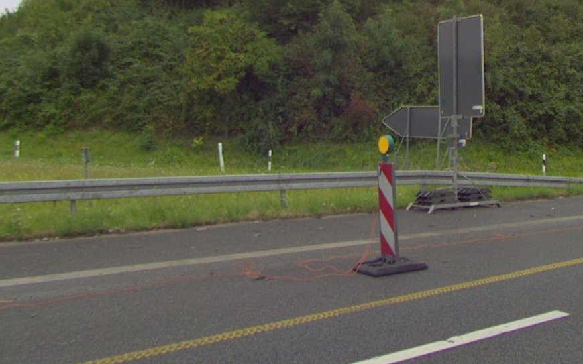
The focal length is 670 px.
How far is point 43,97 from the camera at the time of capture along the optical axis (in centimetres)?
3631

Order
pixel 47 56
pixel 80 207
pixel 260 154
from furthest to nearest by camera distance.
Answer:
pixel 47 56
pixel 260 154
pixel 80 207

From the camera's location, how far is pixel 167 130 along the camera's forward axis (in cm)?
3443

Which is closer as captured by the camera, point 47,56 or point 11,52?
point 47,56

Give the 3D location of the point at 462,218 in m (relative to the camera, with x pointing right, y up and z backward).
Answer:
(3.09, -0.64, -11.91)

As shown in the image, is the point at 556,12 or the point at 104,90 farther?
the point at 556,12

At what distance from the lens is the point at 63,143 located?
113ft

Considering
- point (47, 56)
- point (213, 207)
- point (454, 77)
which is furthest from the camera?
point (47, 56)

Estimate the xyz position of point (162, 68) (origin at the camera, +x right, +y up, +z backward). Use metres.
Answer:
(-7.39, 6.28, -38.29)

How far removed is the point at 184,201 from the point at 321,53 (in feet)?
74.7

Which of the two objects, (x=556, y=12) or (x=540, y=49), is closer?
(x=540, y=49)

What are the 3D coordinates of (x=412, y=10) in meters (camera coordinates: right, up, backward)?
(7.50, 10.21, -40.30)

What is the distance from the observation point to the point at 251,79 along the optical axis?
35.5m

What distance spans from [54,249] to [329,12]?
1204 inches

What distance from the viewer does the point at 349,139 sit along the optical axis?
33277 millimetres

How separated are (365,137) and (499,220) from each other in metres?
21.5

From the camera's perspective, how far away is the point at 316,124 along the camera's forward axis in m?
33.4

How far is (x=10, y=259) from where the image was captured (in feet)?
26.6

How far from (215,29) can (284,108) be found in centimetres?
518

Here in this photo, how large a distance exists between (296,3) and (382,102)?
8503 mm

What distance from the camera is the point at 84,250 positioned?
862 cm

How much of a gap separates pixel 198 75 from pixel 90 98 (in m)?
6.70

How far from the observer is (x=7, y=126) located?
122 ft
